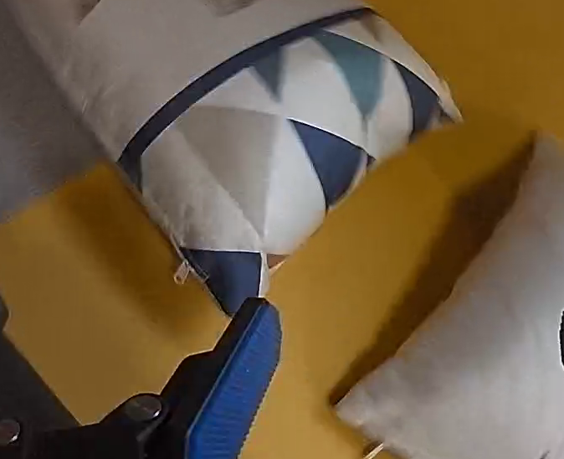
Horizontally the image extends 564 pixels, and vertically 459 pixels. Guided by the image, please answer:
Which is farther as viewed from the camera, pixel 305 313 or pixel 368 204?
pixel 368 204

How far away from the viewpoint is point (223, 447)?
9.4cm

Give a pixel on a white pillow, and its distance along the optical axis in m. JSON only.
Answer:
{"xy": [538, 318], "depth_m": 0.332}

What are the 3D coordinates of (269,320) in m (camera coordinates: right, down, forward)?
(-0.004, 0.021, 0.121)

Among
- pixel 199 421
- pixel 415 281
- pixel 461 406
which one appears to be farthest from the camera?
pixel 415 281

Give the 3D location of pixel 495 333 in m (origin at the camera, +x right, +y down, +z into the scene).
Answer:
(0.146, 0.076, 0.333)

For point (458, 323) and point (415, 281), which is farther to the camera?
point (415, 281)

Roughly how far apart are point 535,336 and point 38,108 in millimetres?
392

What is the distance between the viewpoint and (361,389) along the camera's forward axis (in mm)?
345

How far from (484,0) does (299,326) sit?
34.7cm

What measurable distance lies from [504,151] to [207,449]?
1.577 feet

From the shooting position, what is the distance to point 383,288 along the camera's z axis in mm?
422

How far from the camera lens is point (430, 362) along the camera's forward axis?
0.336m

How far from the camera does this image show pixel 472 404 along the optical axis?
329 millimetres

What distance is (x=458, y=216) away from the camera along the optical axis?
0.504 metres

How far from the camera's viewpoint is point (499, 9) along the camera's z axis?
42.8 cm

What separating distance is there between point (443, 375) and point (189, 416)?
0.285 meters

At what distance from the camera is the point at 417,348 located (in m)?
0.342

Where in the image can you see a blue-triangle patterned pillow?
(262, 116)
